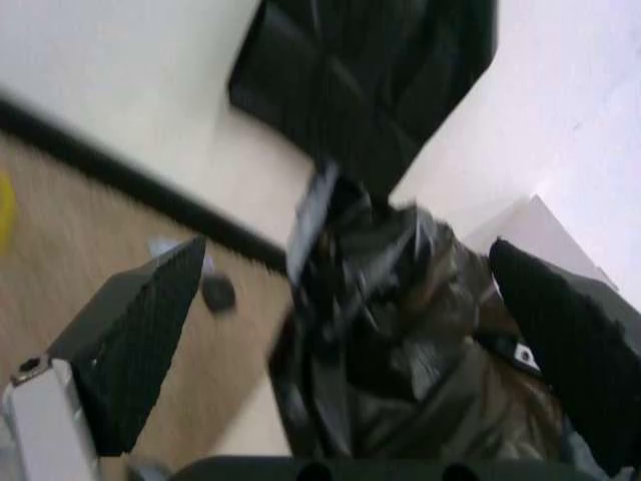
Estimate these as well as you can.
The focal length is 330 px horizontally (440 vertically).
Comparing the point at (494, 87) and the point at (21, 169), the smaller distance from the camera belongs to the point at (21, 169).
The point at (258, 40) lies at roughly forty-one centimetres from the camera.
The front-to-back separation from the point at (53, 65) back to the point at (611, 120) is twenty-four centimetres.
The camera sees the point at (536, 59) at a depth of fifty-four centimetres.
